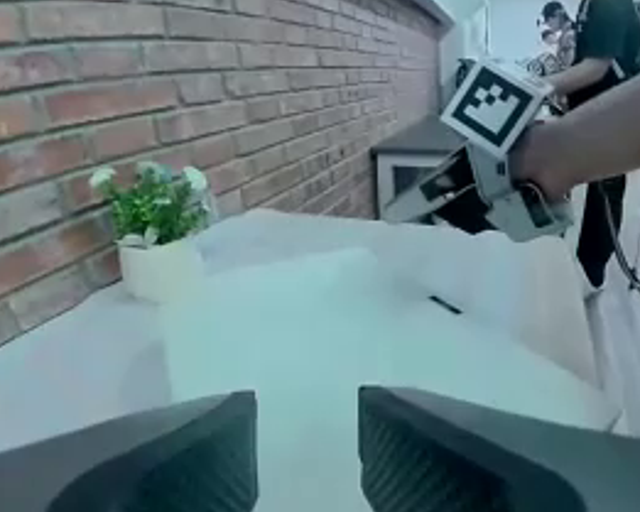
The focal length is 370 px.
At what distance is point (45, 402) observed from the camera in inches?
12.36

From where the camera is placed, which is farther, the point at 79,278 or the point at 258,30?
the point at 258,30

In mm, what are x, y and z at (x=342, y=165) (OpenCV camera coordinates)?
(74, -298, 1192)

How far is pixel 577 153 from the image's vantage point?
26.8 centimetres

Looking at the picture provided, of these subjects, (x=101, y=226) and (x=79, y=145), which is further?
(x=101, y=226)

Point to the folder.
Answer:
[302,346]

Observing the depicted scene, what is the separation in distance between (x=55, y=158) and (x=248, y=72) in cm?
45.8

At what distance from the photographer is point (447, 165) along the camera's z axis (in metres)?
0.333

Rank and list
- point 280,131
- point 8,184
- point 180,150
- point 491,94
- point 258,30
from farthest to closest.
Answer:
point 280,131 > point 258,30 > point 180,150 > point 8,184 > point 491,94

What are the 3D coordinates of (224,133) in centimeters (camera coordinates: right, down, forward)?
(-18.8, -24.0, 68.9)

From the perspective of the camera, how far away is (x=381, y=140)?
4.940ft

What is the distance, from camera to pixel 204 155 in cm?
65.5

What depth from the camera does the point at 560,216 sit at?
1.007 ft

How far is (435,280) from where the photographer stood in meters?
0.474

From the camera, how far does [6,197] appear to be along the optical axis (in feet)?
1.197

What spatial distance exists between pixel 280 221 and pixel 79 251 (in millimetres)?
370

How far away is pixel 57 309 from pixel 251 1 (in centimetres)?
71.2

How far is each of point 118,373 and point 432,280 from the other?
38.7 centimetres
